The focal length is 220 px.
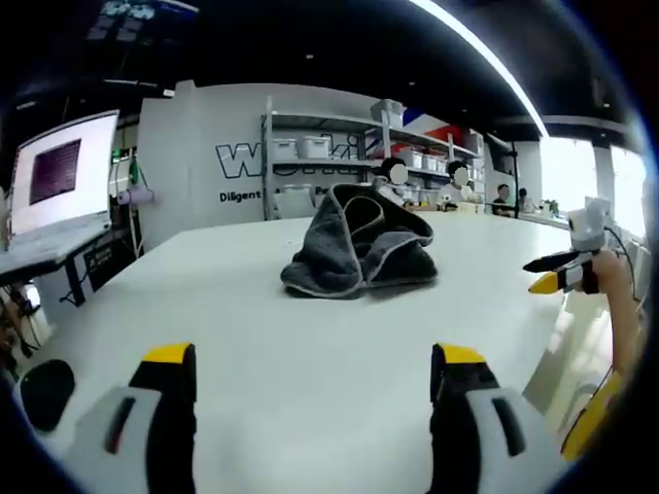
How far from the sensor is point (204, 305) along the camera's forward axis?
0.318 metres

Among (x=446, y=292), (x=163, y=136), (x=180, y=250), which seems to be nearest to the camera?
(x=446, y=292)

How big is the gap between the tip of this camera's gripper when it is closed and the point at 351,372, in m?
0.095

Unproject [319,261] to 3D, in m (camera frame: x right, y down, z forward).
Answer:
(-0.012, 0.023, 0.370)

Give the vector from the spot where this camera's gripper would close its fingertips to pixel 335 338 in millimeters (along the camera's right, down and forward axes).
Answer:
(13, 55, 117)

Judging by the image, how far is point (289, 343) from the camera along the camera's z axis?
234 mm

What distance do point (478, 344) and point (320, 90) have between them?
405.9cm

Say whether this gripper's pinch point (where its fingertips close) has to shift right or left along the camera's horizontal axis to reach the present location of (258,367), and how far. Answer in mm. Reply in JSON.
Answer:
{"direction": "left", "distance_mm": 67}

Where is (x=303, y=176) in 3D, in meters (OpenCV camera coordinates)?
(-0.370, -1.139, 3.300)

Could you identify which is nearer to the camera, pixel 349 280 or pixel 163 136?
pixel 349 280

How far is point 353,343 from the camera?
23.0 centimetres

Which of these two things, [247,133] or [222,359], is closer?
[222,359]

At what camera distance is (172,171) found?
92.16 inches

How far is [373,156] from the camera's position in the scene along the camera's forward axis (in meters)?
3.737

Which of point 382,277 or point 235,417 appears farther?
point 382,277

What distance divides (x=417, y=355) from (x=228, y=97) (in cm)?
368.3

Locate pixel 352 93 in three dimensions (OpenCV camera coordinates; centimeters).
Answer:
(49.1, -293.2, 332.3)

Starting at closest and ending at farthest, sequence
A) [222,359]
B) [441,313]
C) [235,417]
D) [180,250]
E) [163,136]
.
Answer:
1. [235,417]
2. [222,359]
3. [441,313]
4. [180,250]
5. [163,136]

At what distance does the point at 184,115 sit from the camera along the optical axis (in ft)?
7.292

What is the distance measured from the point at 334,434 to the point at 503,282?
1.354 ft

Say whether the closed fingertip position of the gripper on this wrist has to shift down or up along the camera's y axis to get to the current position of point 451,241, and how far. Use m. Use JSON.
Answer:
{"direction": "up", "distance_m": 0.076}

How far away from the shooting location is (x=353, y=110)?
3.412 metres

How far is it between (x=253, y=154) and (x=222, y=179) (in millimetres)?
588

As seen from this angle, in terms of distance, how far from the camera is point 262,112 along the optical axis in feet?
9.136

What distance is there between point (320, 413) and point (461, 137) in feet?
20.937

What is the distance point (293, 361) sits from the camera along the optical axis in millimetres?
203

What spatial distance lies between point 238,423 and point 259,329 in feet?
0.467
